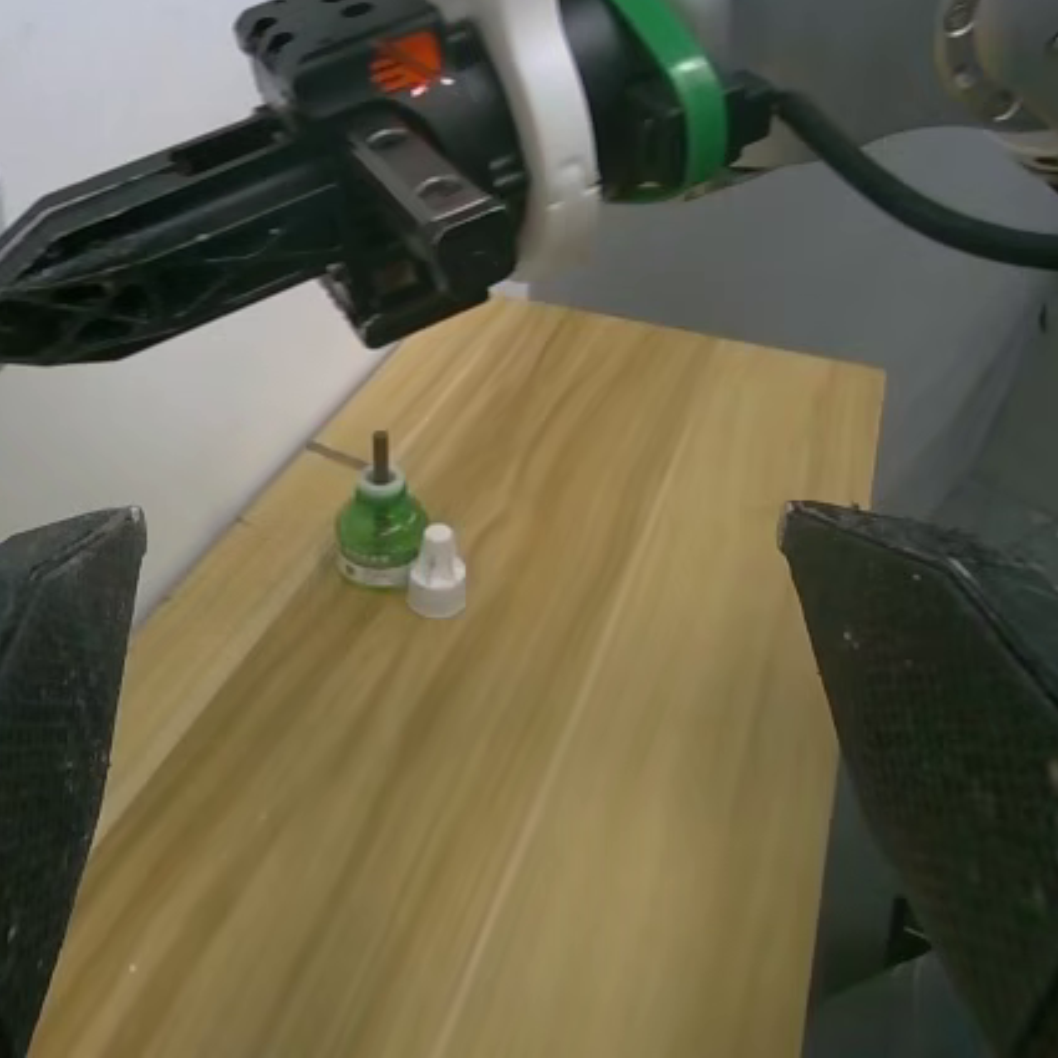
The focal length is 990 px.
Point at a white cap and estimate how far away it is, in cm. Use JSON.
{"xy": [439, 578], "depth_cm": 46.6}
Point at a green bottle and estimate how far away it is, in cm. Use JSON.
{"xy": [382, 524], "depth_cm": 48.2}
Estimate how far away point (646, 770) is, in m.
0.397
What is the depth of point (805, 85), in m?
0.192
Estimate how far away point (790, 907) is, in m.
0.354
